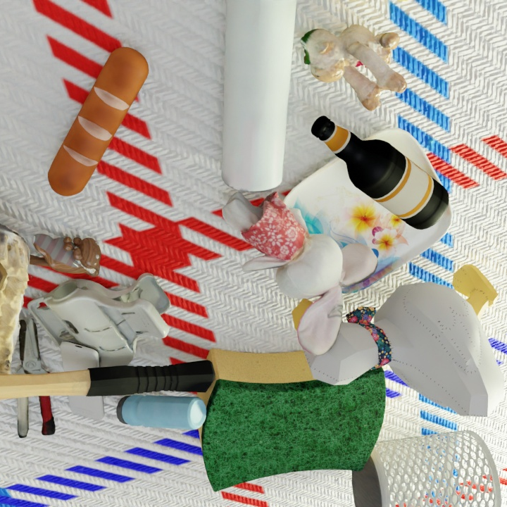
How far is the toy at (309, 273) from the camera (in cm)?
71.8
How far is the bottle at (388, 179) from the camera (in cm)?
70.5
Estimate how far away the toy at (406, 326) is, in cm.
79.5
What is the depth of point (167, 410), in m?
0.802
